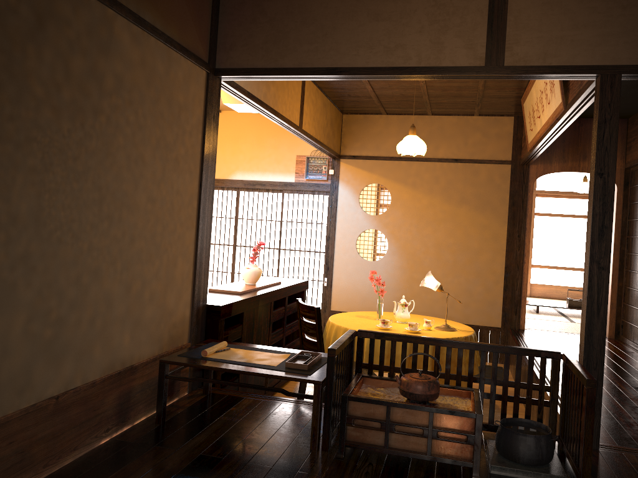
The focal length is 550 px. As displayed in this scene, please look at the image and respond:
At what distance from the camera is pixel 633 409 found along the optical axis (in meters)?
3.69

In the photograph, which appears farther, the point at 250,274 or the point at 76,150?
the point at 250,274

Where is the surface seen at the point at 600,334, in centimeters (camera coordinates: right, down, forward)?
(150, 59, 294)

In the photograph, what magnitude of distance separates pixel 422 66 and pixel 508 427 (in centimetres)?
200

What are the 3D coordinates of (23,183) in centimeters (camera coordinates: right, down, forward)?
(-110, -15, 205)

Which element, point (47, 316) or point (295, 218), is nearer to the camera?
point (47, 316)

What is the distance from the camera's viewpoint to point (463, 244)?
271 inches

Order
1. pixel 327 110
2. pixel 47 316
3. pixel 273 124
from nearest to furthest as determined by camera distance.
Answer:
pixel 47 316 < pixel 327 110 < pixel 273 124

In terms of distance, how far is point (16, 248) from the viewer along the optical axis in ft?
6.68

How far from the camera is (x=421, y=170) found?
7.03 m

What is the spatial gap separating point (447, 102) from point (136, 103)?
4.38m

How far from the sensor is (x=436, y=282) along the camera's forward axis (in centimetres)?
923

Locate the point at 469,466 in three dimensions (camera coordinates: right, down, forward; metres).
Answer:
(0.67, 1.08, 2.45)

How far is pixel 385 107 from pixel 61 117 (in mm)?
5049

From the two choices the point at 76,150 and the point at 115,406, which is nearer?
the point at 76,150

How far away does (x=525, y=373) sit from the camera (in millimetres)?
5126

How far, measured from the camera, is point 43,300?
2186mm

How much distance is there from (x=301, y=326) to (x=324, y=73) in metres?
1.97

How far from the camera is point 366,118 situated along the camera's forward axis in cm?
722

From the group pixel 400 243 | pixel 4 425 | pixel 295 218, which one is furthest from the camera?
pixel 295 218

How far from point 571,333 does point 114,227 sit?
585cm

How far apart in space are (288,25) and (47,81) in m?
1.68

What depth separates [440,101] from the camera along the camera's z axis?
6283 millimetres
